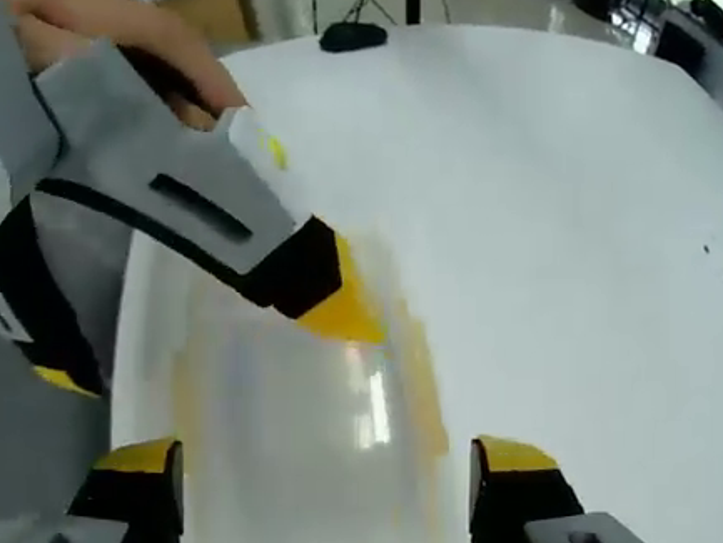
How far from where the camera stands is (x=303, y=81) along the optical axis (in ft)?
1.283

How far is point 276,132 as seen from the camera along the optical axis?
0.338 m

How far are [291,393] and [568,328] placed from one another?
7.87 inches

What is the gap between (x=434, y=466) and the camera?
0.186 meters

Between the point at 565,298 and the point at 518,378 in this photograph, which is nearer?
the point at 518,378

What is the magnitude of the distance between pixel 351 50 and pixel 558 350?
45.2 centimetres

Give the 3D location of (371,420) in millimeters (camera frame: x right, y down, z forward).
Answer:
(8, 91, 202)

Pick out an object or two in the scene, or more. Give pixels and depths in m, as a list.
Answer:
- table (585, 199): 0.282 m
- container (301, 450): 0.193 m
- monitor stand (359, 32): 0.416 m

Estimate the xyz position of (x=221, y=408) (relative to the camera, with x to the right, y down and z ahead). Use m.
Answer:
(-0.091, 0.091, 0.206)

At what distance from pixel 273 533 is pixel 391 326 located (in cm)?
15.7

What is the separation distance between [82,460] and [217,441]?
12.5cm

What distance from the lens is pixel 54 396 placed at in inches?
6.99

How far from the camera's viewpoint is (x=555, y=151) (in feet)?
1.031

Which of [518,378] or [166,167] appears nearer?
[166,167]

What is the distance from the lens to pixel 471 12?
220.4 centimetres

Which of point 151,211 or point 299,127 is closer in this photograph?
point 151,211

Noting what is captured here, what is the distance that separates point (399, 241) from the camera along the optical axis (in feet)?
0.866

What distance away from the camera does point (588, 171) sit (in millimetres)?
301
